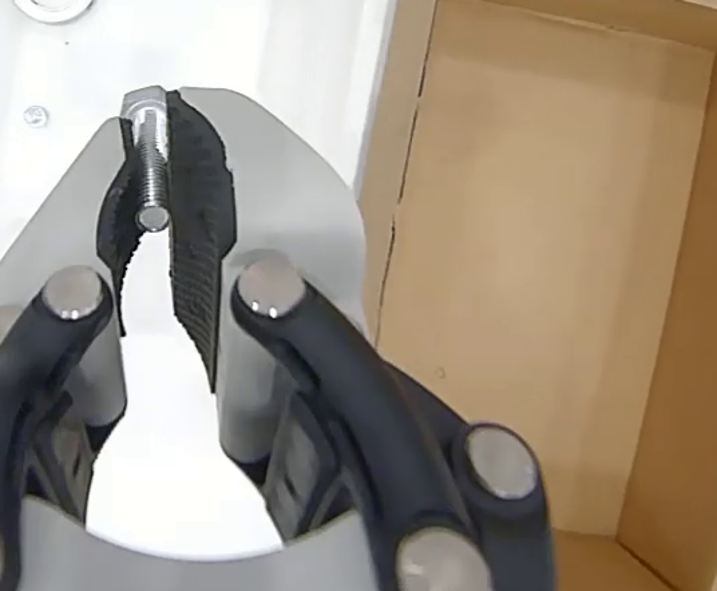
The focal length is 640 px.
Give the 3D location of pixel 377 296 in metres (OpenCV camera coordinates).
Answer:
(0.005, 0.002, 0.331)

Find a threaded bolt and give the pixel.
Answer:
[153, 171]

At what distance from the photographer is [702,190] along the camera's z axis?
0.42 metres

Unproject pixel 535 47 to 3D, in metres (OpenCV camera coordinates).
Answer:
(0.101, -0.141, 0.382)

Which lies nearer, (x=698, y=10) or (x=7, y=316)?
(x=7, y=316)

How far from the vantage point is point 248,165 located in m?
0.10

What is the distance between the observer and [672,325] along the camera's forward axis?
437mm

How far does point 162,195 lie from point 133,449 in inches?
11.59

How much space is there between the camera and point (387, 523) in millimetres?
71

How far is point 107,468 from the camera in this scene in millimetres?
375

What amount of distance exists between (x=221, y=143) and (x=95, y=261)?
2.9cm

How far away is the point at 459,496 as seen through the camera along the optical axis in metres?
0.08

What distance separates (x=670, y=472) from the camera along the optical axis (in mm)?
434

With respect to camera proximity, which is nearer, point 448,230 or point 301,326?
point 301,326

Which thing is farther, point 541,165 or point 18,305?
point 541,165

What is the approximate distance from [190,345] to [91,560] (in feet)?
1.03

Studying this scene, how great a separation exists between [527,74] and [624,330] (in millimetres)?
165

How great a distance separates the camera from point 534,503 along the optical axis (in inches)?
3.19
